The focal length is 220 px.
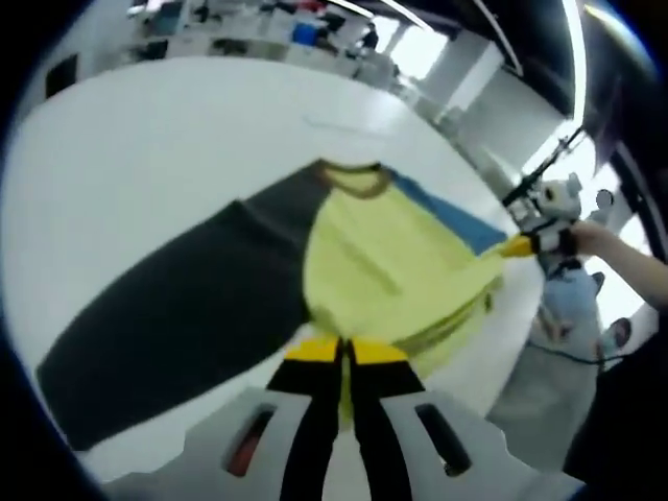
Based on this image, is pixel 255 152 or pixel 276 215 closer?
pixel 276 215

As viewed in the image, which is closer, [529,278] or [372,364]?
[372,364]

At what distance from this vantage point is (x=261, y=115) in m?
0.34

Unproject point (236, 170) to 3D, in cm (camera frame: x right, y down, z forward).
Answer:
(-13.2, -9.0, 24.1)

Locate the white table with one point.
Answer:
(157, 146)

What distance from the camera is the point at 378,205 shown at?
312 mm

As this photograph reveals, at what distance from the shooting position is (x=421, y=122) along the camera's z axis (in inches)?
33.48

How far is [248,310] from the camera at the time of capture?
0.16m

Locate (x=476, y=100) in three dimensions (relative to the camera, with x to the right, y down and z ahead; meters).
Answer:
(2.777, -2.985, 3.279)

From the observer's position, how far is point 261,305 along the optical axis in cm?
16.9

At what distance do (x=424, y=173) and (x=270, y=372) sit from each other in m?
0.49

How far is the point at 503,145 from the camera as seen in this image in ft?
10.35

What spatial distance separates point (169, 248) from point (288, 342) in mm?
135

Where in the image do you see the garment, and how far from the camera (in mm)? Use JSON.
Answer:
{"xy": [386, 266], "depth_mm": 247}

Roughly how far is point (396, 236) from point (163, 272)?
0.27m

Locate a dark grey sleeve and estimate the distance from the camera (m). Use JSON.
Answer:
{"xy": [177, 314], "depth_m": 0.131}

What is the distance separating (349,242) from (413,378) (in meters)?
0.18

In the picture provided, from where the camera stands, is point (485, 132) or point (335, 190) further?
point (485, 132)

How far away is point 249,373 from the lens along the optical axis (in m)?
0.14

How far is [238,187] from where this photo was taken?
8.97 inches
